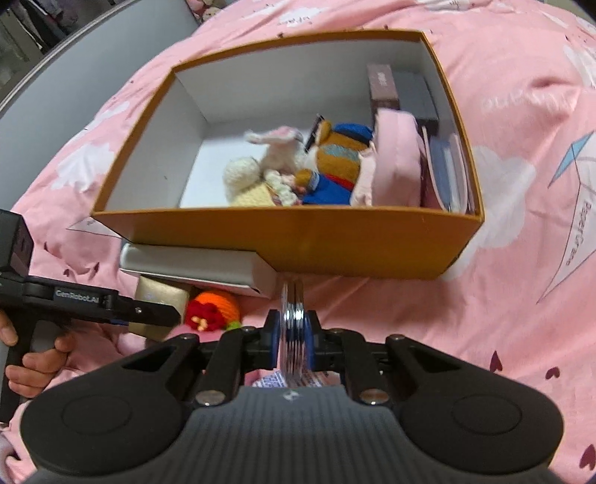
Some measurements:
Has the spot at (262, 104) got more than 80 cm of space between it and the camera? No
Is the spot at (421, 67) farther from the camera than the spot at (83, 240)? No
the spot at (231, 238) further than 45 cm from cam No
